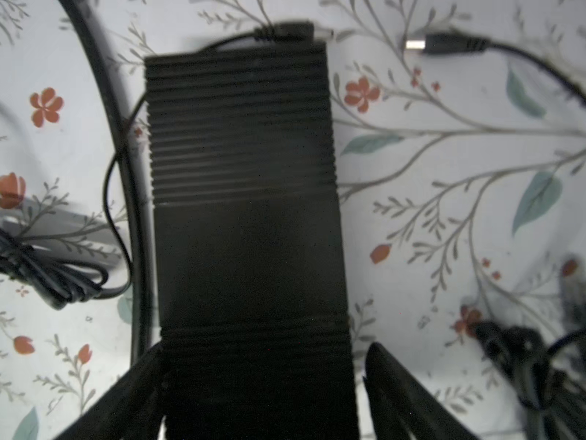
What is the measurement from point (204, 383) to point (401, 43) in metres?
0.15

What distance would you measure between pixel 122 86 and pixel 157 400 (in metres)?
0.12

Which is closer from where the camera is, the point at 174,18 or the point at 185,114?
the point at 185,114

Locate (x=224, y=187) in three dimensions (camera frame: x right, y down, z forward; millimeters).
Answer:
(-24, -10, 81)

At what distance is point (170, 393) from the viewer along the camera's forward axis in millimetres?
72

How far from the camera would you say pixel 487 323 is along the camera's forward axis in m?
0.12

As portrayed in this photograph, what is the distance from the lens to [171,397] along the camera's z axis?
0.238ft

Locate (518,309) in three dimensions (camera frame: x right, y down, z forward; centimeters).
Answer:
(9.8, 3.7, 12.0)

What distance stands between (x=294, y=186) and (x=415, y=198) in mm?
64

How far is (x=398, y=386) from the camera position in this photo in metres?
0.07

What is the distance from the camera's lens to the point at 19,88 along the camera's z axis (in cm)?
10.1

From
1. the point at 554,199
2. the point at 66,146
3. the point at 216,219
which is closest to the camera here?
the point at 216,219

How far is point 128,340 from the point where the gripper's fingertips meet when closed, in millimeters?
63

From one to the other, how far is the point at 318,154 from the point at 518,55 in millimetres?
114

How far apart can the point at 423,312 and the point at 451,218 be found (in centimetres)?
4.1

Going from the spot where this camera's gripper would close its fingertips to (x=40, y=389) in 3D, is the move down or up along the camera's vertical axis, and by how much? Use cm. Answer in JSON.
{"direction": "down", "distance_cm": 2.2}

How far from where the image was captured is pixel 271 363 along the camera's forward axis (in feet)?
0.27

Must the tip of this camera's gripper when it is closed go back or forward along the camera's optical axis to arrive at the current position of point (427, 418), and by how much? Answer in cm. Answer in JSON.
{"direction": "back", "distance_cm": 3.1}

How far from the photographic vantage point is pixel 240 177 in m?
0.08

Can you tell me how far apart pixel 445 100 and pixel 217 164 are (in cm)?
10.8

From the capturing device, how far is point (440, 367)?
0.12 m

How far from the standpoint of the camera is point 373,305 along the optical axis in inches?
4.49

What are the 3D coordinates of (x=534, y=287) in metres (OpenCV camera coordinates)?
(0.105, 0.028, 0.121)

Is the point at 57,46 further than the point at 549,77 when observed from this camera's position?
No

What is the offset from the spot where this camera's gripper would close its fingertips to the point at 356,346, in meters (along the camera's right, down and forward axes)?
(0.038, 0.003, 0.018)

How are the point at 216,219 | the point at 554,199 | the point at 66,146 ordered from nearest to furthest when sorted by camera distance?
the point at 216,219, the point at 66,146, the point at 554,199

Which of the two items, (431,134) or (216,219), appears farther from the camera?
(431,134)
